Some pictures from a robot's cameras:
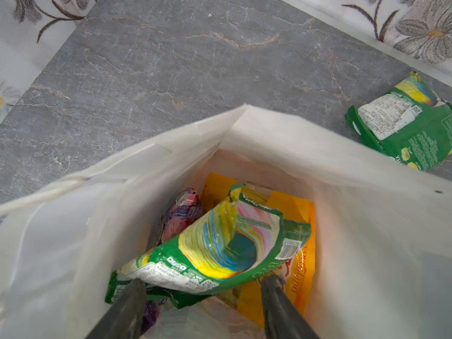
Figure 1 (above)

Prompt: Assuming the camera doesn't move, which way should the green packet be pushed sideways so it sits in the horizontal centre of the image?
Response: left

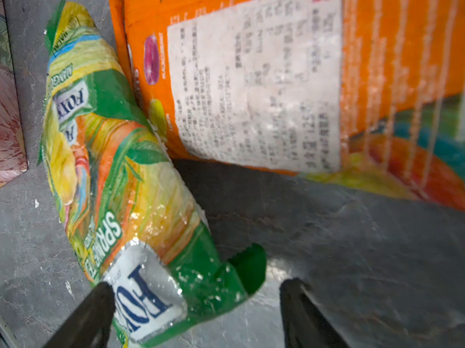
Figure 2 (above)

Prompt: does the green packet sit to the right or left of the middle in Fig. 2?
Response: left

